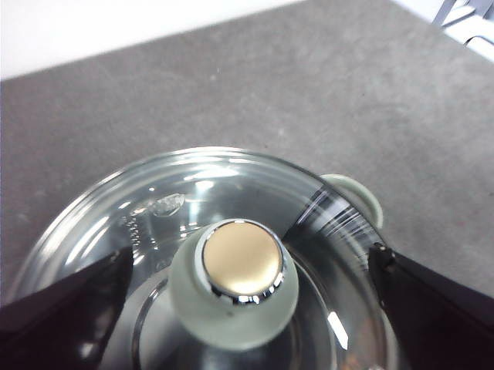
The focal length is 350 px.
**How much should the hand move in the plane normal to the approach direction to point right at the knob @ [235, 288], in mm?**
Move 8 mm left and 36 mm down.

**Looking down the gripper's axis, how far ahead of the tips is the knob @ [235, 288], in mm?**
The knob @ [235, 288] is 29 mm ahead.

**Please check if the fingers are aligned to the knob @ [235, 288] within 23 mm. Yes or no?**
no

